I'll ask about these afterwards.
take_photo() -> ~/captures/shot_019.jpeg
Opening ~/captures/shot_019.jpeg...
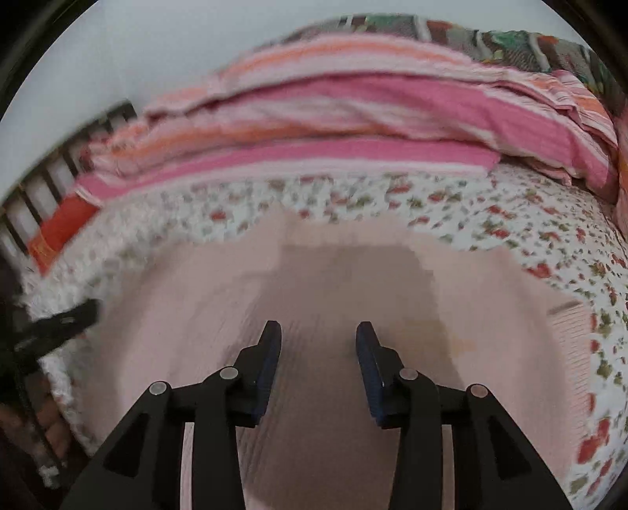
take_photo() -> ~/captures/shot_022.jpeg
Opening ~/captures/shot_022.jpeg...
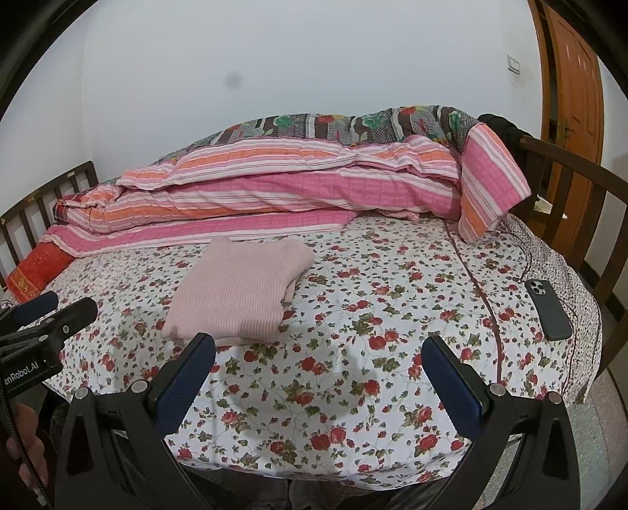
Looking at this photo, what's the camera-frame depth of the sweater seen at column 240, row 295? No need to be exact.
around 33 centimeters
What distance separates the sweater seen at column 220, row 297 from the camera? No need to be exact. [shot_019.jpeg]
around 17 centimeters
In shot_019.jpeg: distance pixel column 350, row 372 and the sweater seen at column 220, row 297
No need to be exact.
around 11 centimeters
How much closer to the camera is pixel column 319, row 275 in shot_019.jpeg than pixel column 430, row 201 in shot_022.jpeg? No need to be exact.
41 centimeters
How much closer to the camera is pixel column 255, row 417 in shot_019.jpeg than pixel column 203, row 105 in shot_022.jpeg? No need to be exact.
61 centimeters
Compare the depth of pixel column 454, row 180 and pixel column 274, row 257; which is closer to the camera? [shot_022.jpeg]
pixel column 274, row 257
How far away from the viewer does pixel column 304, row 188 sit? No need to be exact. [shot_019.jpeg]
around 32 centimeters
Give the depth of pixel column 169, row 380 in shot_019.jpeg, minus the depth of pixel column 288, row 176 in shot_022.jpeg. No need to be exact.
-46 centimeters
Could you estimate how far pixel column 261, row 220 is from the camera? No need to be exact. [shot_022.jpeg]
around 63 centimeters
